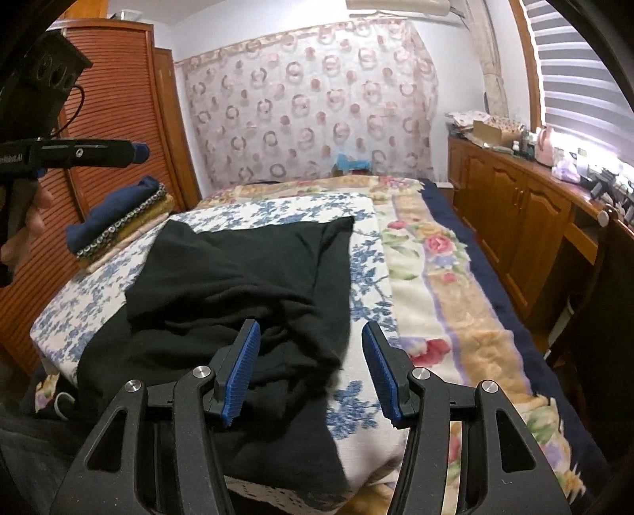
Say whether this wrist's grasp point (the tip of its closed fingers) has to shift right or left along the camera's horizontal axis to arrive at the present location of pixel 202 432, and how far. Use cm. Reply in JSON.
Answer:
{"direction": "left", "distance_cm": 2.9}

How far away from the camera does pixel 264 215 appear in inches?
17.77

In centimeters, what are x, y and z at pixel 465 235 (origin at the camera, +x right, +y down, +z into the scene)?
(60.1, -10.5, 80.1)

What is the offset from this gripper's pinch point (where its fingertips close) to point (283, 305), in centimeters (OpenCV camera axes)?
(-2.0, -0.4, 5.7)

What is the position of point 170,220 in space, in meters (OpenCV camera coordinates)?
(-0.218, -0.065, 0.338)

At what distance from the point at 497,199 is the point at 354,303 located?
4.791ft

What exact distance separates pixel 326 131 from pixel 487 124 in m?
1.341

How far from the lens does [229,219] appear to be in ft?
1.512

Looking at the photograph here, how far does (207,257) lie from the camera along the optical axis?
24.1 centimetres

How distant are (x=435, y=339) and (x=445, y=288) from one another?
0.192 metres

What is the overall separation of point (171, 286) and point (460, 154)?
2.109 metres

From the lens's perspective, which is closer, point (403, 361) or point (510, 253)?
point (403, 361)

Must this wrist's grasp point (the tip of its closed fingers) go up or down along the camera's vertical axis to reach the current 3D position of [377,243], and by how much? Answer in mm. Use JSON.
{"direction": "up", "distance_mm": 61}

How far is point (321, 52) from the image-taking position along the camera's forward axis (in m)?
1.509

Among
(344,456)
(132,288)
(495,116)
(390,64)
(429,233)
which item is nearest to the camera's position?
(344,456)

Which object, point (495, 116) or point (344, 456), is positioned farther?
point (495, 116)

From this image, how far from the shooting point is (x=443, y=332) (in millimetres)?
466

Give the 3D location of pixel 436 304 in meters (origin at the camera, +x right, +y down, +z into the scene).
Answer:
(0.313, 0.104, 0.543)

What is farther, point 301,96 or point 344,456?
point 301,96

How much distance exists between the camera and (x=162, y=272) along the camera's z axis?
0.791 feet

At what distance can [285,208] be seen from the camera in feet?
1.514

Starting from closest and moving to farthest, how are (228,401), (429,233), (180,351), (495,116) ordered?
(228,401), (180,351), (429,233), (495,116)

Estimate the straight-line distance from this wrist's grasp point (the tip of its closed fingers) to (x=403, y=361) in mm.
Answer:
60

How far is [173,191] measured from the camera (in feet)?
4.467

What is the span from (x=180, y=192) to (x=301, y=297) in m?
1.593

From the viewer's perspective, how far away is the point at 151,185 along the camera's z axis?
1.648 ft

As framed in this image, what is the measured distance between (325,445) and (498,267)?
153.7cm
